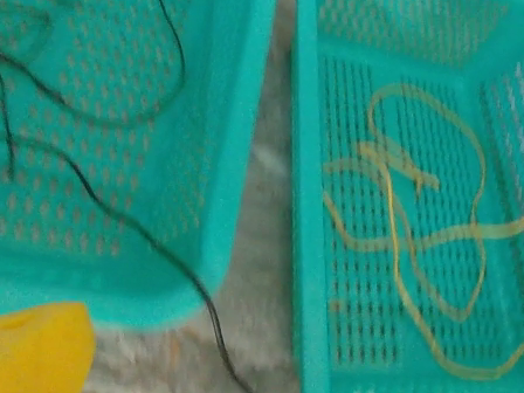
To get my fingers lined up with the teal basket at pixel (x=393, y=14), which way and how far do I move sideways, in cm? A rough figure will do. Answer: right by 6 cm
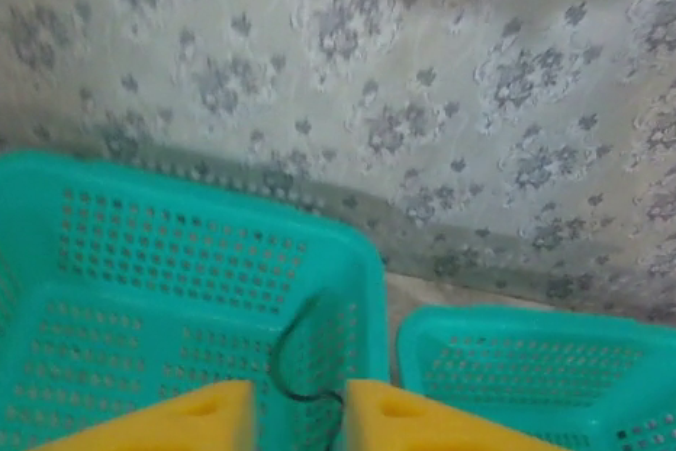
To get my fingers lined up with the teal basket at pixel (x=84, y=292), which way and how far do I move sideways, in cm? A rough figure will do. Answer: left by 15 cm
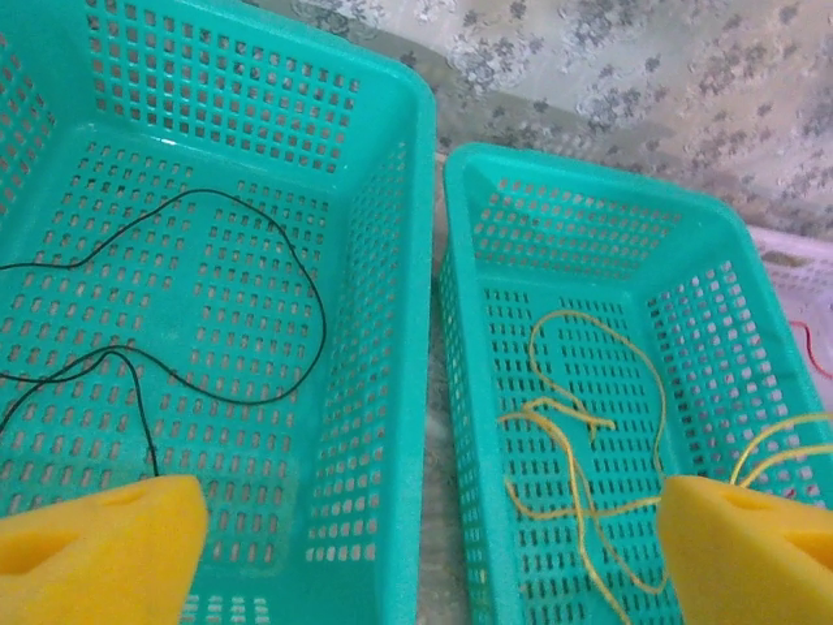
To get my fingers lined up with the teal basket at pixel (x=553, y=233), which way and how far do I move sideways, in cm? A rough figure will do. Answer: right by 10 cm
